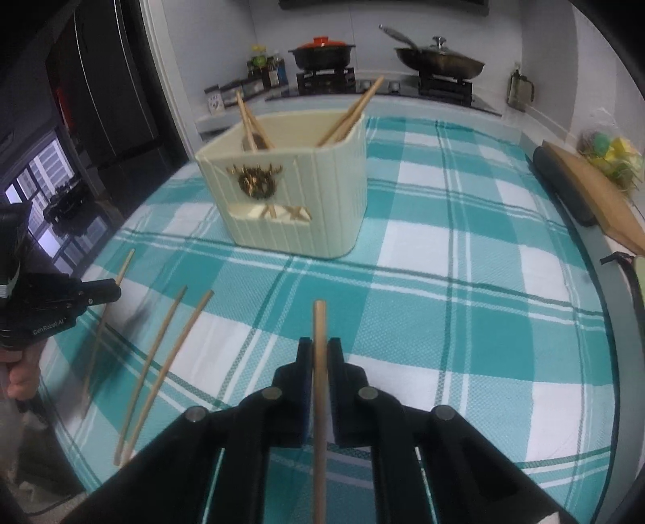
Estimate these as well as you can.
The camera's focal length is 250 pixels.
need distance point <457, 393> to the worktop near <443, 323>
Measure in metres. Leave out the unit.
0.065

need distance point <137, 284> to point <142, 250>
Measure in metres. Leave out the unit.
0.079

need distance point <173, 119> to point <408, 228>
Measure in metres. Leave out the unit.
0.839

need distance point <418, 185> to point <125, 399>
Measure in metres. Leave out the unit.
0.469

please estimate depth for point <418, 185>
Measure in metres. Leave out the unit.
0.330

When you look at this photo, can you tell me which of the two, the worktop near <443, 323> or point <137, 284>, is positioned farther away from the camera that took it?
point <137, 284>

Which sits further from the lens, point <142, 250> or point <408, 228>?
point <142, 250>

